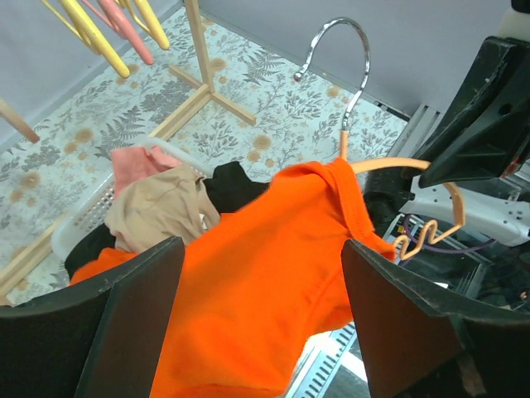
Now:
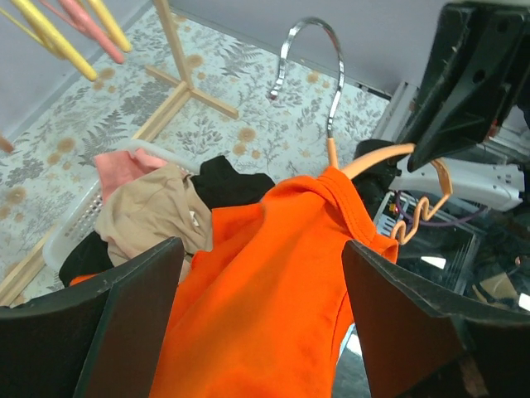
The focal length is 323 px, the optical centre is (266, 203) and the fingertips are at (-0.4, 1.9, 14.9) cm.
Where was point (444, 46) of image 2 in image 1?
[478, 76]
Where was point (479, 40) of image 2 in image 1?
[512, 75]
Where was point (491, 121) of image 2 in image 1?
[512, 157]
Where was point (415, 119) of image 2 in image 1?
[435, 139]
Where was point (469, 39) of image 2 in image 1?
[504, 73]
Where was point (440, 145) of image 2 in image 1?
[456, 170]
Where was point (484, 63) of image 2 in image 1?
[512, 98]
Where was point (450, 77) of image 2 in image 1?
[478, 106]
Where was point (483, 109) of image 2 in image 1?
[505, 143]
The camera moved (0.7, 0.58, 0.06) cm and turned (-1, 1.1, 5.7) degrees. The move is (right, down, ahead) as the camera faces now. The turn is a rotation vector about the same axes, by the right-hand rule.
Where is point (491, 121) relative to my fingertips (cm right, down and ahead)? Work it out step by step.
In image 1: (512, 157)
Lens distortion: small
Without the rotation = (512, 157) rotated by (1, -1.1, -5.7) degrees = (497, 128)
Shift in y = 128 - 121 = 7 px, too small to triangulate
Estimated depth ≈ 25.9 cm
Right of the camera ≈ 18.3 cm
Down from the camera ≈ -6.7 cm
Offset = (right, down, depth) - fingertips = (18.3, -6.7, 25.9) - (-0.4, 1.9, 14.9) = (18.7, -8.6, 11.0) cm
Between the fingers? no
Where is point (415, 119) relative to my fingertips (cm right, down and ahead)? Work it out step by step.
In image 1: (435, 139)
Lens distortion: small
Without the rotation = (435, 139) rotated by (1, -1.1, -5.7) degrees = (420, 118)
Shift in x = 420 - 415 = 5 px, too small to triangulate
Estimated depth ≈ 24.9 cm
Right of the camera = (x - centre x) × depth / focal length = (415 - 266) × 24.9 / 323 = 11.5 cm
Down from the camera = (y - centre y) × depth / focal length = (119 - 203) × 24.9 / 323 = -6.5 cm
Offset = (right, down, depth) - fingertips = (11.5, -6.5, 24.9) - (-0.4, 1.9, 14.9) = (11.9, -8.4, 10.0) cm
Between the fingers? no
